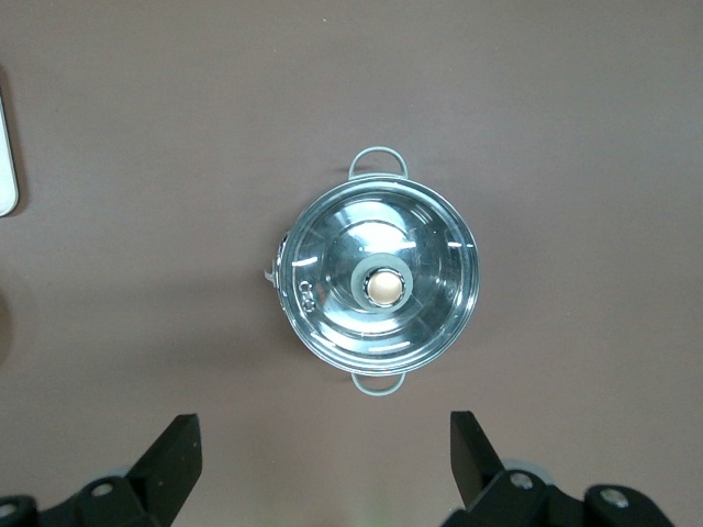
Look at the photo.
From where the fingers are now, what move reaches the lidded pot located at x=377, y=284? Give all three directions. [centimetres] A rough figure will do.
4 centimeters right / 0 centimeters up / 30 centimeters forward
